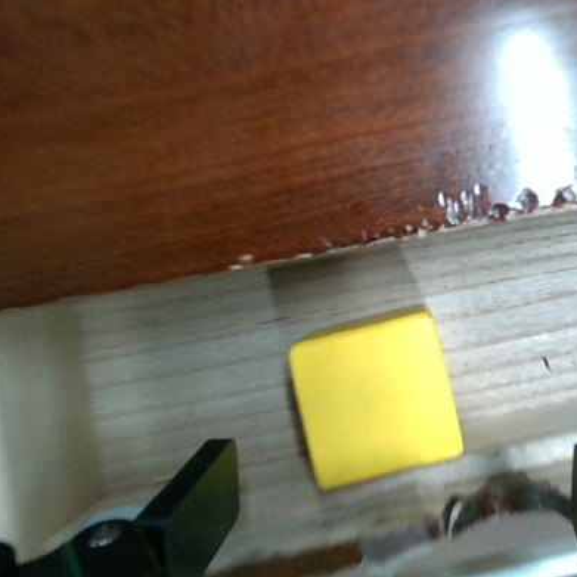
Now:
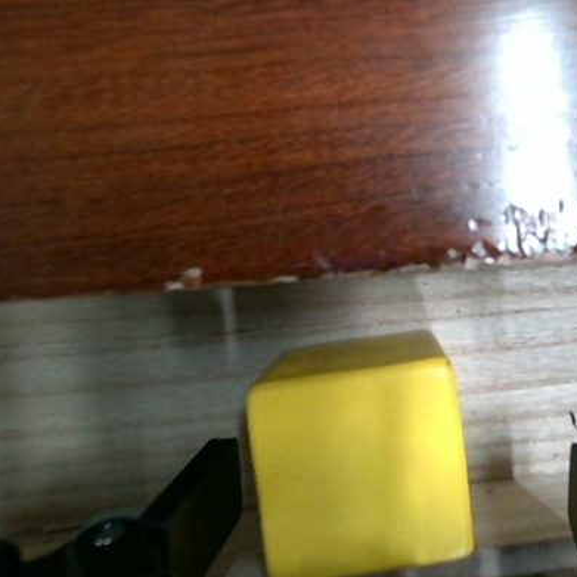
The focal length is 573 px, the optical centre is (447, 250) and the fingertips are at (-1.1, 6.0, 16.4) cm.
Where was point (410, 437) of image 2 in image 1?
[407, 371]
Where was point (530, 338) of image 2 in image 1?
[504, 302]
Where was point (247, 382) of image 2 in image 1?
[288, 350]
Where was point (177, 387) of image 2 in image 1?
[238, 366]
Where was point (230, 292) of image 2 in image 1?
[270, 290]
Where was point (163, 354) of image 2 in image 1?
[225, 342]
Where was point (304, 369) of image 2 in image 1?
[328, 332]
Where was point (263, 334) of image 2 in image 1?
[297, 319]
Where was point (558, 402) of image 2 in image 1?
[532, 350]
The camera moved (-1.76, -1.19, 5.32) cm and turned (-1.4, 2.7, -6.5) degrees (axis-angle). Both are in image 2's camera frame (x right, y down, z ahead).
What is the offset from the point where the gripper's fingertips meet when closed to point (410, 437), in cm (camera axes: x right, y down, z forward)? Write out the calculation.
Same point in image 1: (407, 371)
Lens distortion: small
Corrected for the turn = (407, 371) rotated by (1.4, -2.7, 6.5) degrees = (367, 350)
Parallax in y = 350 − 437 = -87 px
Pixels from centre = 350 − 250 = 100 px
Depth = (focal length × move down − pixels from centre × move ahead) / parallax = (573 × (-1.19) − 100 × 5.32) / (-87) = (-681.87 − 532) / (-87) = -1213.87 / (-87) = 14.0 cm
Right of the camera = (x − centre x) × depth / focal length = (410 − 447) × 14.0 / 573 = -0.9 cm
Down from the camera = (y − centre y) × depth / focal length = (437 − 250) × 14.0 / 573 = 4.6 cm
From the fingertips = (right, down, depth) − fingertips = (-0.9, 4.6, 14.0) − (-1.1, 6.0, 16.4) = (0.2, -1.4, -2.4) cm
Between the fingers? maybe
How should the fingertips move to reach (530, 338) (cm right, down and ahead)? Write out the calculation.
Same point in image 1: (504, 302)
Lens distortion: small
Corrected for the turn = (504, 302) rotated by (1.4, -2.7, 6.5) degrees = (471, 292)
Parallax in x = 471 − 530 = -59 px
Pixels from centre = 471 − 447 = 24 px
Depth = (focal length × move right − pixels from centre × move ahead) / parallax = (573 × (-1.76) − 24 × 5.32) / (-59) = (-1008.48 − 127.68) / (-59) = -1136.16 / (-59) = 19.3 cm
Right of the camera = (x − centre x) × depth / focal length = (530 − 447) × 19.3 / 573 = 2.8 cm
Down from the camera = (y − centre y) × depth / focal length = (338 − 250) × 19.3 / 573 = 3.0 cm
From the fingertips = (right, down, depth) − fingertips = (2.8, 3.0, 19.3) − (-1.1, 6.0, 16.4) = (3.9, -3.0, 2.9) cm
Between the fingers? no
